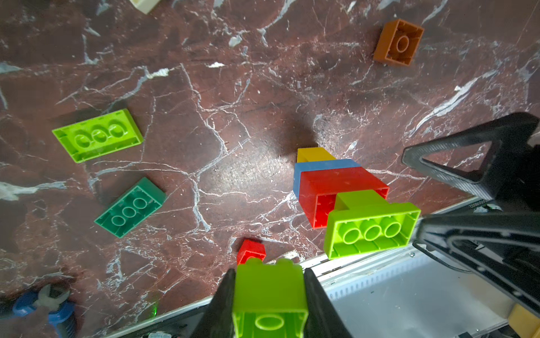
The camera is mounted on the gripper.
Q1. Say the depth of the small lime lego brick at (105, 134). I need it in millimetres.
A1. Around 179 millimetres.

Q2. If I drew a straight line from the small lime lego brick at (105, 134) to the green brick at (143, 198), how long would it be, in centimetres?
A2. Roughly 6.8 centimetres.

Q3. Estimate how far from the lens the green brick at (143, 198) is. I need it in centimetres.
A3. It's roughly 20.1 centimetres from the lens.

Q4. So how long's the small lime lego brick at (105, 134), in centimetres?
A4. Somewhere around 6.7 centimetres.

